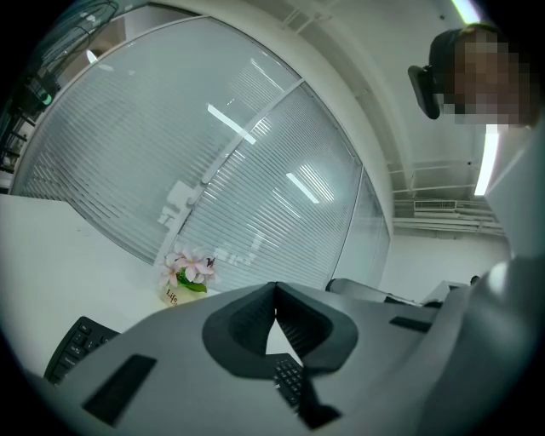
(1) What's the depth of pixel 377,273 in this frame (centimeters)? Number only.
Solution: 165.6
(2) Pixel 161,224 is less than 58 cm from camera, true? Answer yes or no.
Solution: yes
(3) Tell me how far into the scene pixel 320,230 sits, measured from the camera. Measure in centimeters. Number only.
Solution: 83.9
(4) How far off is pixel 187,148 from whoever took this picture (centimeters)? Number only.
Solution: 40.6
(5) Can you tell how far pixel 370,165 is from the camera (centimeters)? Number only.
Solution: 128.4
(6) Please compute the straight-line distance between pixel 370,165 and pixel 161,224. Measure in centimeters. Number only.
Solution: 195.5
